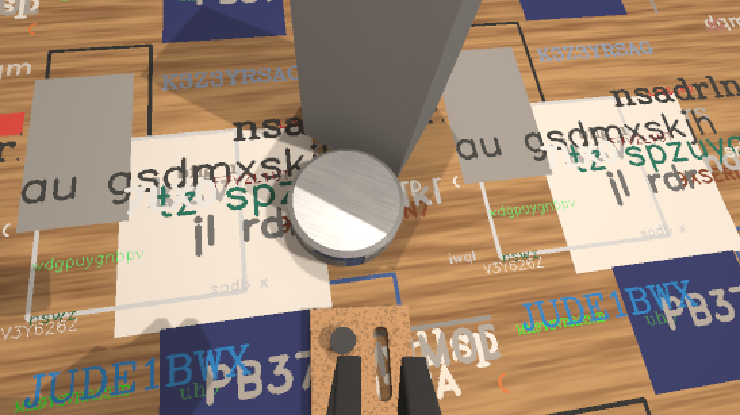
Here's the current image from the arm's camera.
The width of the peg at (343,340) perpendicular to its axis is 0.7 inches.
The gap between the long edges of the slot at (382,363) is 0.4 inches.
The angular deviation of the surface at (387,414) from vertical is 90 degrees.
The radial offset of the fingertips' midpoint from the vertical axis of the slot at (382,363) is 0.8 inches.
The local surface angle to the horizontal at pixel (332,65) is 90 degrees.
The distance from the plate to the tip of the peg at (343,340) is 0.5 inches.
